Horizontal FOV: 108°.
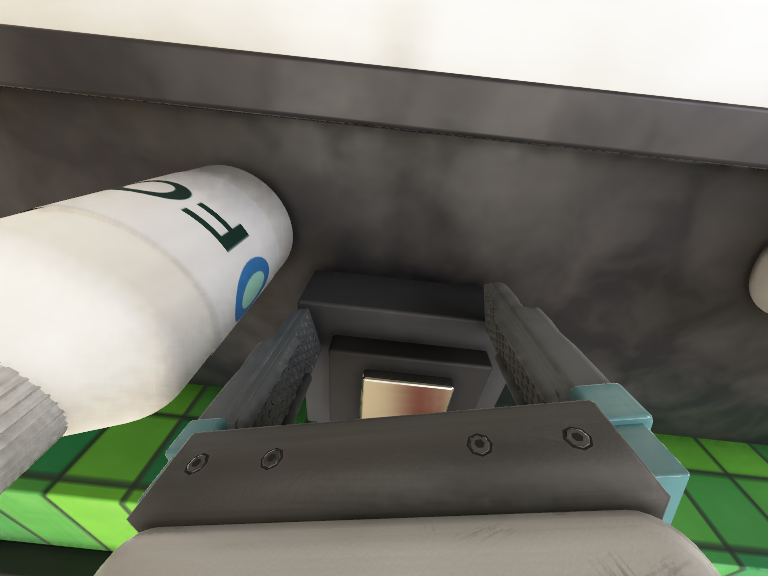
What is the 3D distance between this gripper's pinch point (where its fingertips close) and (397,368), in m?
0.028

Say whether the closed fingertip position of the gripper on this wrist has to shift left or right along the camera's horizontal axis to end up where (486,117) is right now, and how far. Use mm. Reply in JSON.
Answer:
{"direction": "right", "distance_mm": 33}

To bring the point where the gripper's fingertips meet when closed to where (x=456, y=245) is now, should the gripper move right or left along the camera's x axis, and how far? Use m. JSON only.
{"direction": "right", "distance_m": 0.037}

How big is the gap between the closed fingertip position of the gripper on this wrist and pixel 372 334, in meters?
0.019

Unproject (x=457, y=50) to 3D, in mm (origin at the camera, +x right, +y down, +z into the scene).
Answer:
(46, -149, 175)

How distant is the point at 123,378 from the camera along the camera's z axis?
0.237ft

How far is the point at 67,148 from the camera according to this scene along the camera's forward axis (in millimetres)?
152

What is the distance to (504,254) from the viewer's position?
0.171m

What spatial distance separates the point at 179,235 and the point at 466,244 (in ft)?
0.461

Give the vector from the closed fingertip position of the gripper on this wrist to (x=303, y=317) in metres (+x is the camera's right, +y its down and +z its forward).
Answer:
(-0.049, -0.002, -0.008)

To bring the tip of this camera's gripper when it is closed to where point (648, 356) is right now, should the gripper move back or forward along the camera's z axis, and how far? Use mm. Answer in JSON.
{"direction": "forward", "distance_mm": 54}

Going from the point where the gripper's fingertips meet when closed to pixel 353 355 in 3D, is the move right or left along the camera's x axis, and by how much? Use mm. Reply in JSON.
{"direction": "left", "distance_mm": 23}

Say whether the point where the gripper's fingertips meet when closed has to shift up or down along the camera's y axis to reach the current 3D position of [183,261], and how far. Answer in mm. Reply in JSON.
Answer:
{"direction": "up", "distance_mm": 25}

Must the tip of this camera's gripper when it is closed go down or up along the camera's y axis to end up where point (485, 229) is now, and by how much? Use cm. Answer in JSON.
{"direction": "up", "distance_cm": 5.1}

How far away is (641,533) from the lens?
0.038 m

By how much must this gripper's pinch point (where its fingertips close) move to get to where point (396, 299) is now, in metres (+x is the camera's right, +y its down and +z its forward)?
(0.000, -0.010, 0.008)

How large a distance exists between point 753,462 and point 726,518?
0.082m

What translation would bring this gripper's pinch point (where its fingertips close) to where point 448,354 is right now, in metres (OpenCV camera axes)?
(0.029, 0.020, 0.003)

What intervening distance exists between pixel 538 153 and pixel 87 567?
433mm

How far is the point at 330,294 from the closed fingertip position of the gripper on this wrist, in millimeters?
40
